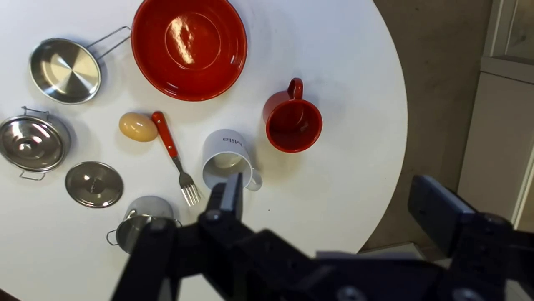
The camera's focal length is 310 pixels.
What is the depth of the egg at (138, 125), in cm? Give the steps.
True size: about 4.4 cm
Edges: (134, 140), (143, 114)
Size in the image = sqrt((143 - 134)^2 + (140 - 114)^2) = 28 px
Distance = focal length * true size / size in the image = 310 * 4.4 / 28 = 48.7 cm
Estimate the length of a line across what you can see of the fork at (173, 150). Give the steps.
True size: about 19.1 cm
Edges: (157, 111), (195, 204)
Size in the image = sqrt((195 - 157)^2 + (204 - 111)^2) = 100 px
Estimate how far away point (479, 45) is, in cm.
132.4
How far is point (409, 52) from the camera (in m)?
1.284
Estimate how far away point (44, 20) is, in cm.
44.1
